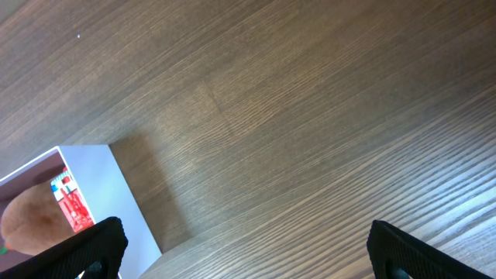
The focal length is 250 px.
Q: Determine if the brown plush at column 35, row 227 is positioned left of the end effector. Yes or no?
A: yes
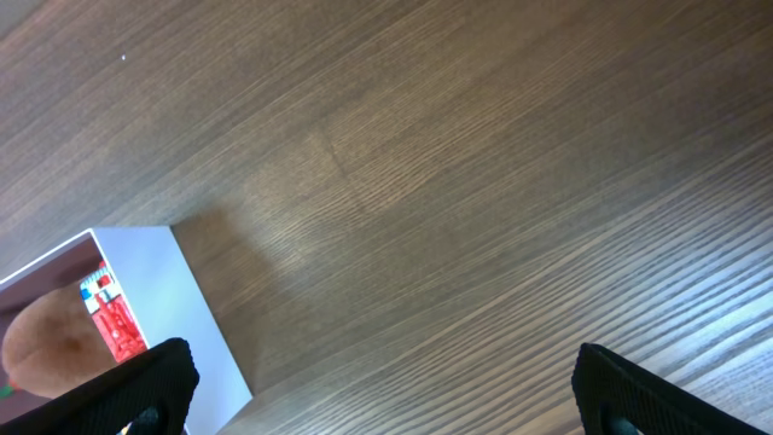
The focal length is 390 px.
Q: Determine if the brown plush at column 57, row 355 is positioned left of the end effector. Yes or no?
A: yes
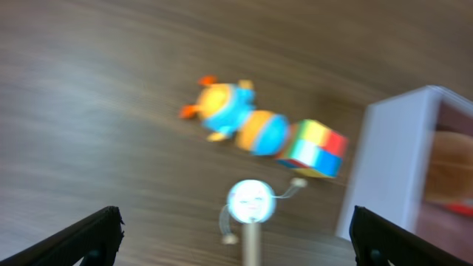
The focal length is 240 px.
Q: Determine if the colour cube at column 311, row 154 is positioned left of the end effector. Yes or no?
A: no
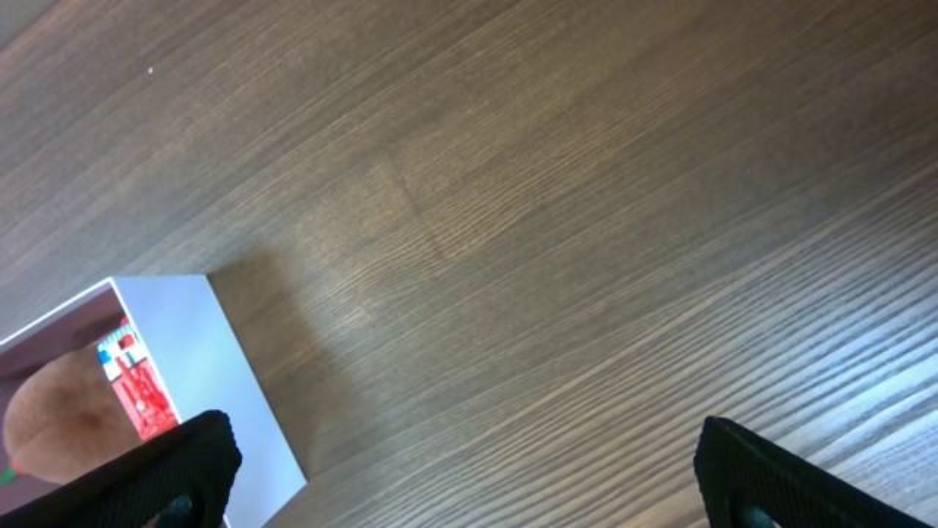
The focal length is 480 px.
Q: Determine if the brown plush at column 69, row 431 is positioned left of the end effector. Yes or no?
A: yes
